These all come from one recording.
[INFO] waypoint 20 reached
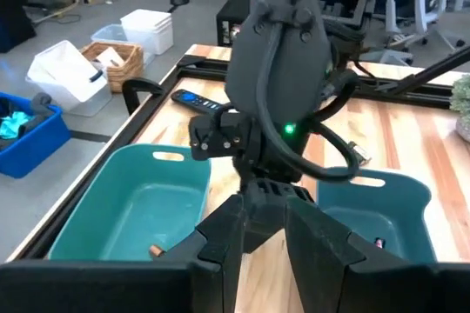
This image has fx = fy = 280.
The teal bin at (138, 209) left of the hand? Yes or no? Yes
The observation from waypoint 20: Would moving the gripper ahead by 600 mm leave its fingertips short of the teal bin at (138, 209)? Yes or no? No
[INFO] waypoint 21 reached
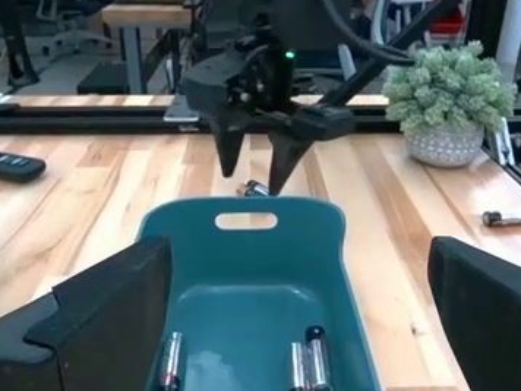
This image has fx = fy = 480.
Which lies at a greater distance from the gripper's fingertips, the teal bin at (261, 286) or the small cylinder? The teal bin
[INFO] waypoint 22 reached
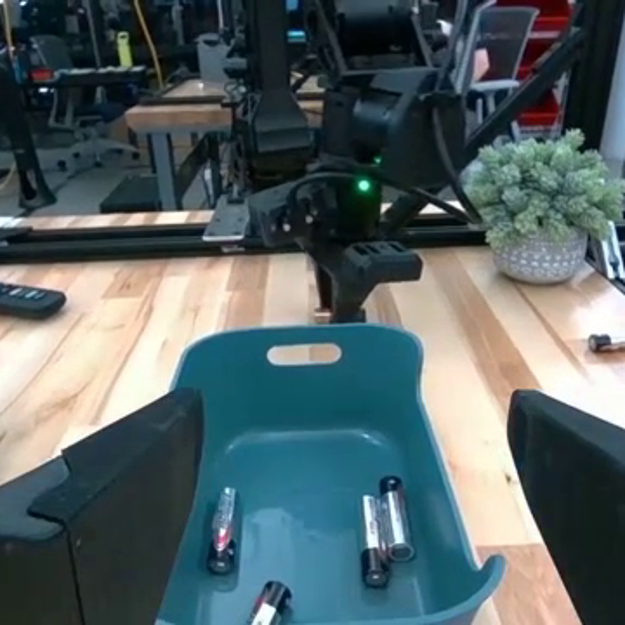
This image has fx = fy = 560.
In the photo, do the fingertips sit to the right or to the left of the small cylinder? Left
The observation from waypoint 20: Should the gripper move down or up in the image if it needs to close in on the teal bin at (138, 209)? Down
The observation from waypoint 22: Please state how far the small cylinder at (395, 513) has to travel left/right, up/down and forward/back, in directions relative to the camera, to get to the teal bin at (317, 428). 42 mm left, 32 mm up, 76 mm forward
